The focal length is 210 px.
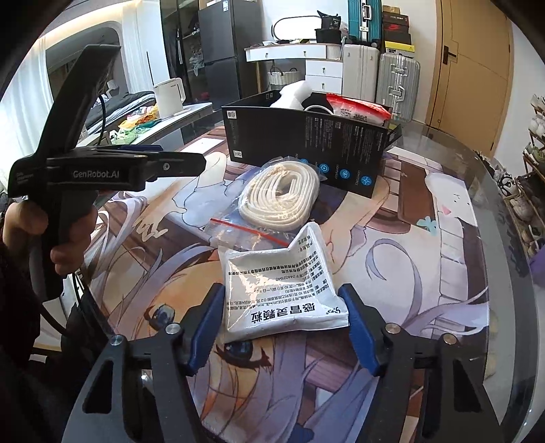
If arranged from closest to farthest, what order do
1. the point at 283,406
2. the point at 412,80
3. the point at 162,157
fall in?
the point at 283,406
the point at 162,157
the point at 412,80

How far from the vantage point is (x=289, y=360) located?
0.336ft

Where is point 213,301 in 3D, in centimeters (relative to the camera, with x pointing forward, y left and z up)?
(9.5, 3.4, -3.2)

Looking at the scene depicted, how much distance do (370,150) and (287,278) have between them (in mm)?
129

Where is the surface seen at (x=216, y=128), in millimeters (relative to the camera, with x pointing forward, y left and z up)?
(356, 129, 210)

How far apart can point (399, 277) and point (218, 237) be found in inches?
5.69

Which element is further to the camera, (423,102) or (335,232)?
(423,102)

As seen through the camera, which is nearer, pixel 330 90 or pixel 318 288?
pixel 318 288

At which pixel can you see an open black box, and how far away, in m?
(300, 143), 0.190 m

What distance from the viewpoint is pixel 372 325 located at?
7.7 centimetres

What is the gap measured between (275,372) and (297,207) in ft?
0.383

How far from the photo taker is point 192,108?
0.970m

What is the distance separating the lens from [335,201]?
19.2 centimetres

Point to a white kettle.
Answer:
(170, 95)

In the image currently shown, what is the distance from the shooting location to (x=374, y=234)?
162 mm

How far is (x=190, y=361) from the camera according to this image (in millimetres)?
60

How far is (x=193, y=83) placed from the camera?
2056 millimetres

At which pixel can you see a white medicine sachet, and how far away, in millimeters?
(283, 290), 116 millimeters

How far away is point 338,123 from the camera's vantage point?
157mm
